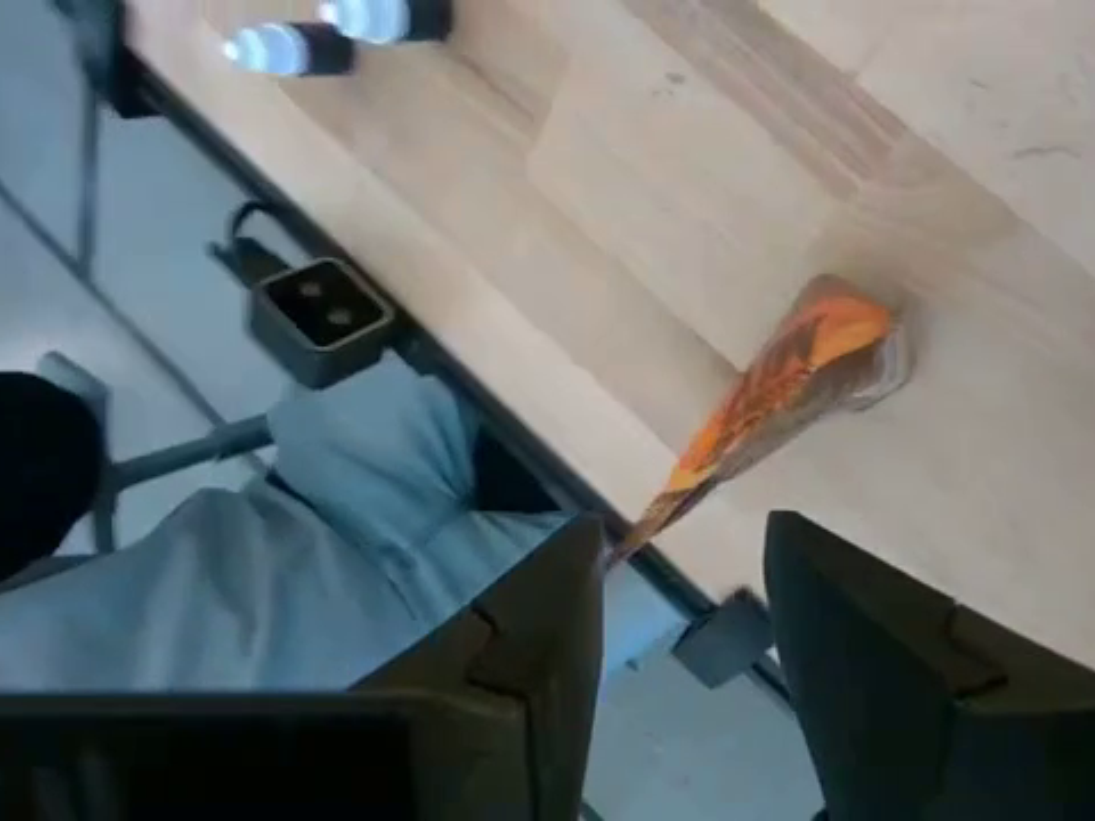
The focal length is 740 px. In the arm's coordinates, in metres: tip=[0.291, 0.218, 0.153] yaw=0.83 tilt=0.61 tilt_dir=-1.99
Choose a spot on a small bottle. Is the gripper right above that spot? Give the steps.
Small bottle: pixel (295, 49)
Going straight down, the gripper lands at: (924, 263)
Gap right in the picture ≈ -0.220 m
Gap up in the picture ≈ 0.048 m
Picture right, in the arm's axes = (cos(yaw), sin(yaw)) = (cos(0.83), sin(0.83)) = (0.675, 0.738)
Picture up, in the arm's axes = (-sin(yaw), cos(yaw)) = (-0.738, 0.675)
Move = gap right · picture right + gap up · picture up = -0.220 · (0.675, 0.738) + 0.048 · (-0.738, 0.675) = (-0.184, -0.130) m
Target = tip + move = (0.291, 0.218) + (-0.184, -0.130) = (0.107, 0.088) m
Distance to move = √((-0.184)² + (-0.130)²) = 0.225 m
Lined up (within 0.02 m)? 0.225 ≥ 0.02, so no
